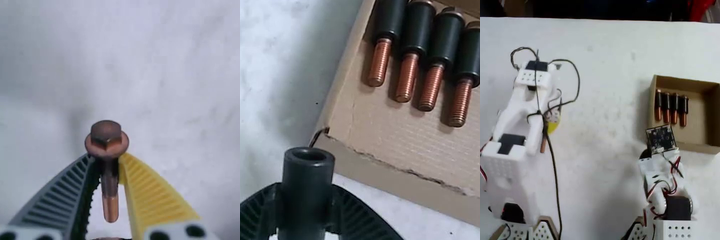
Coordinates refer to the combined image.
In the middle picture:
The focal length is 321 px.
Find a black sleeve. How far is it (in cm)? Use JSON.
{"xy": [306, 219], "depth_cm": 12.2}
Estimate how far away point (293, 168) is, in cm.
11.8
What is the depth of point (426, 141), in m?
0.195
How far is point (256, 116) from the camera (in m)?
0.183
